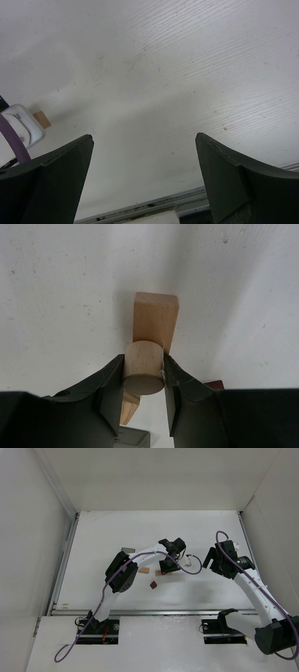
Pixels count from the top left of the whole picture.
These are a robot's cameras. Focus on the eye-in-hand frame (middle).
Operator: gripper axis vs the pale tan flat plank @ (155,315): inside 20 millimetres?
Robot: No.
